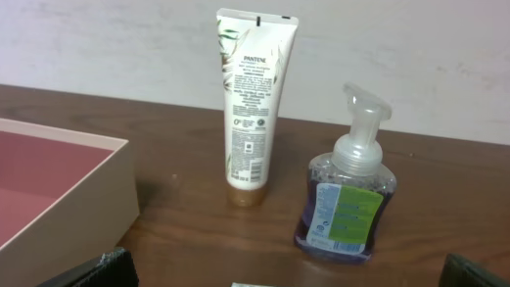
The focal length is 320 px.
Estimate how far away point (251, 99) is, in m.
0.317
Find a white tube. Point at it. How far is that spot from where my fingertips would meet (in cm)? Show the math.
Where the fingertips would meet: pixel (282, 277), depth ≈ 9.5 cm
White tube: pixel (256, 34), depth ≈ 29.7 cm
Ahead = object depth - fingertip depth = 29.7 - 9.5 = 20.2 cm
Right of the fingertips ≈ -2.4 cm
Down from the fingertips ≈ -15.3 cm
Total distance = √(ahead² + right² + down²) = √(20.2² + (-2.4)² + (-15.3)²) = 25.5 cm
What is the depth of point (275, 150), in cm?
50.6
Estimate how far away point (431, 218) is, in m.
0.401
